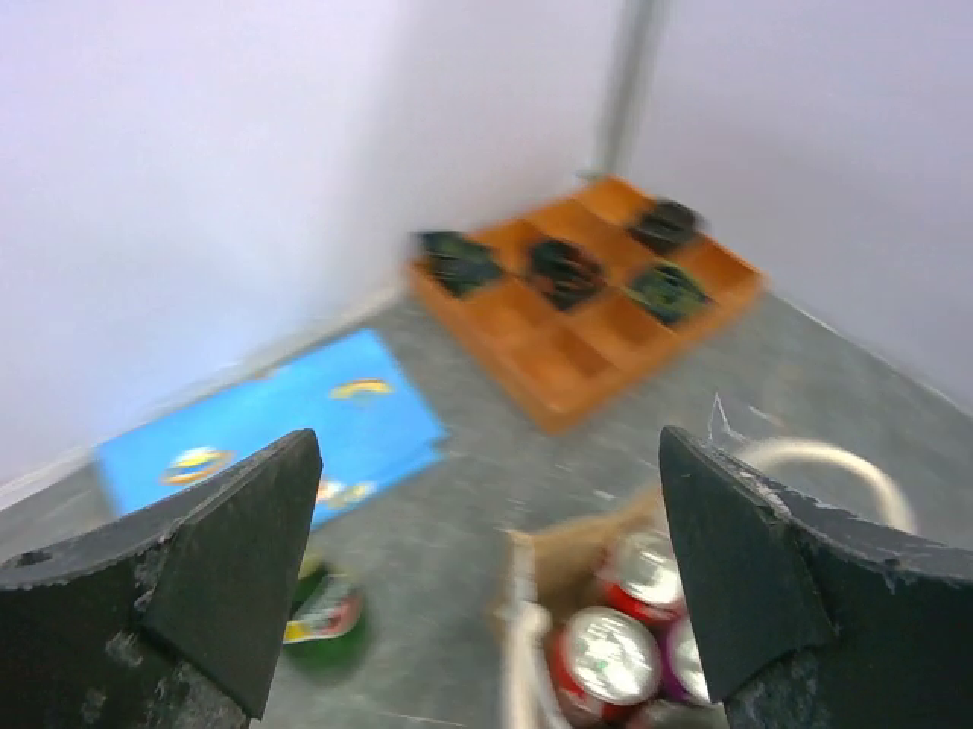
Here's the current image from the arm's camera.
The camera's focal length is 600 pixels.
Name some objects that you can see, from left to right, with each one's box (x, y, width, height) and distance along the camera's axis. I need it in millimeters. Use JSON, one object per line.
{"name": "blue folder", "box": [99, 330, 346, 195], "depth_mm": 585}
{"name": "green round container", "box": [283, 559, 86, 120], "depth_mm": 368}
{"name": "orange compartment tray", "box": [409, 178, 354, 255], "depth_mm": 655}
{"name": "dark green packet", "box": [418, 231, 85, 67], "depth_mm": 666}
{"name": "cardboard box", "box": [490, 486, 174, 243], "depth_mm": 430}
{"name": "dark green packet", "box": [526, 238, 78, 73], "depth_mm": 676}
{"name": "red soda can", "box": [552, 606, 109, 123], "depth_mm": 359}
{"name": "red soda can", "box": [599, 530, 87, 99], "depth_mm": 395}
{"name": "dark green packet", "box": [625, 263, 87, 64], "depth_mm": 669}
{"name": "dark green packet", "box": [628, 199, 74, 58], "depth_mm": 729}
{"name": "white curved handle", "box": [736, 437, 181, 96], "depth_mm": 311}

